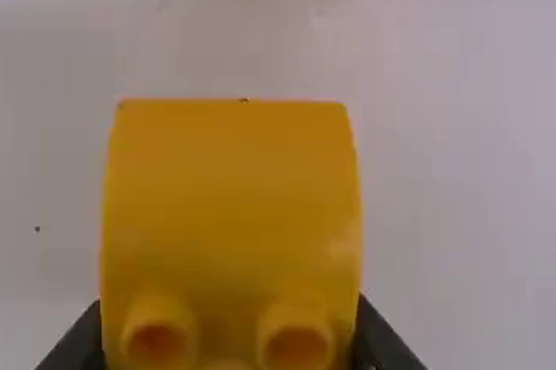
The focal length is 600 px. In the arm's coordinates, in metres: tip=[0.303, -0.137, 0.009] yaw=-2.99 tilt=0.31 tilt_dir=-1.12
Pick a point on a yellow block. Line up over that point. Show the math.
Yellow block: at (230, 210)
Spot straight below the gripper: (228, 327)
Error right in the picture ≈ 0.003 m
Error up in the picture ≈ 0.026 m
Picture right, in the arm's axes = (cos(yaw), sin(yaw)) = (cos(-2.99), sin(-2.99)) = (-0.989, -0.151)
Picture up, in the arm's axes = (-sin(yaw), cos(yaw)) = (0.151, -0.989)
Move = error right * picture right + error up * picture up = 0.003 * (-0.989, -0.151) + 0.026 * (0.151, -0.989) = (0.001, -0.026) m
New position = tip + move = (0.303, -0.137) + (0.001, -0.026) = (0.304, -0.163) m
Distance to move = sqrt(0.001^2 + (-0.026)^2) = 0.026 m
Already lined up (within 0.02 m)? 0.026 >= 0.02, so no
